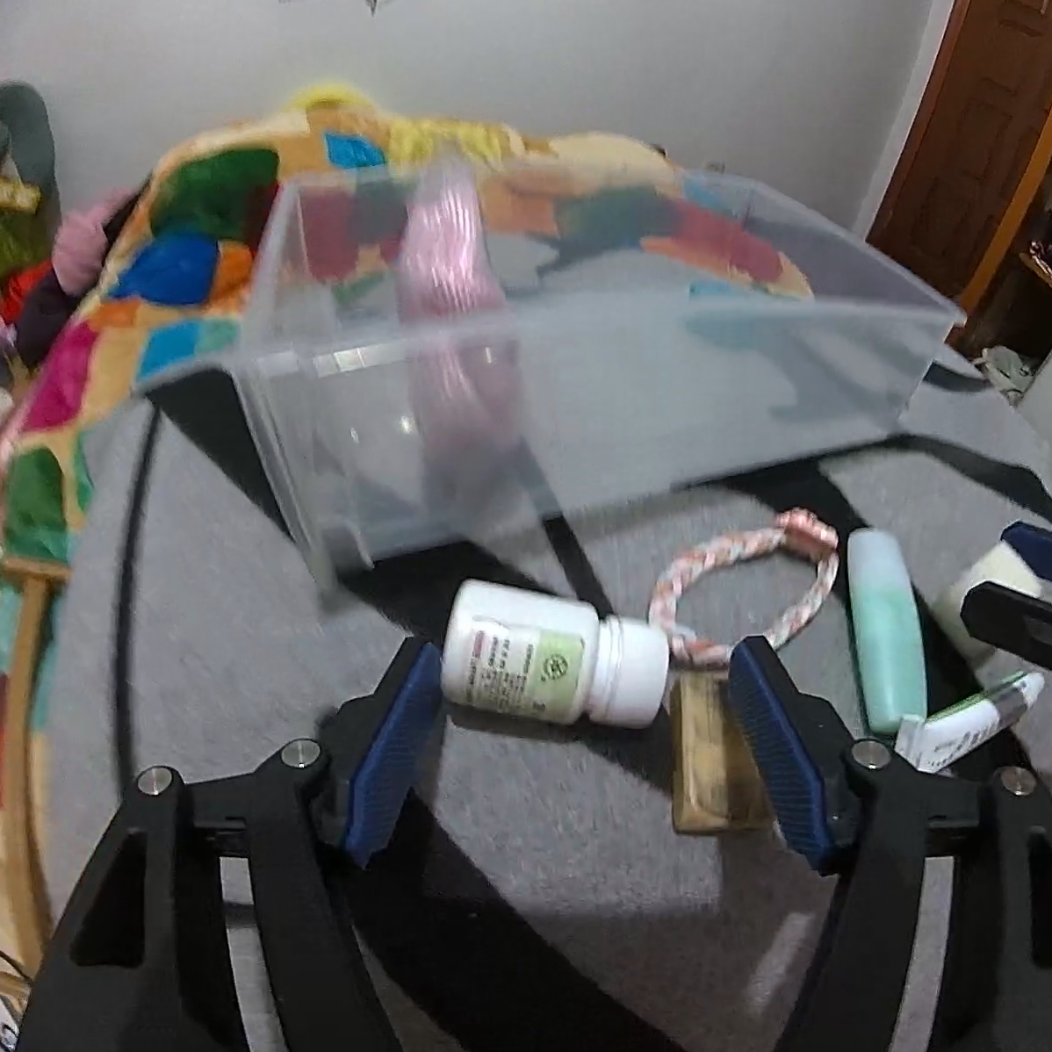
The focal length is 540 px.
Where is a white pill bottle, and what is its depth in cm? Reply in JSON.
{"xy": [551, 666], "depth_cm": 11.1}
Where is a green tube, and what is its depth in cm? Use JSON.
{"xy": [887, 632], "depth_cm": 14.3}
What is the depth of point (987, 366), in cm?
119.3
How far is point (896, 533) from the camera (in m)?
0.190
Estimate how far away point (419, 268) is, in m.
0.124
